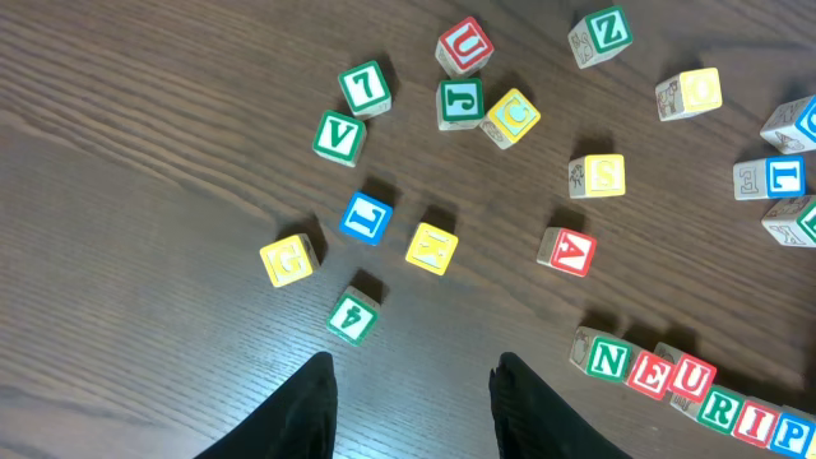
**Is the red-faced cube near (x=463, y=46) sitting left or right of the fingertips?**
Right

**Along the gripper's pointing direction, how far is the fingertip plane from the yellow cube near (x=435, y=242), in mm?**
194 millimetres

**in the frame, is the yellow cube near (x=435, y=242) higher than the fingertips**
Yes

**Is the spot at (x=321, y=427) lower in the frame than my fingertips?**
Yes

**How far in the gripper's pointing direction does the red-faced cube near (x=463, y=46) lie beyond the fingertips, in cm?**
25.4 centimetres

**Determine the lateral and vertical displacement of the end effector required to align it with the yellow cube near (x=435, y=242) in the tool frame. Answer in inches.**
0.7 inches to the right, 2.7 inches down

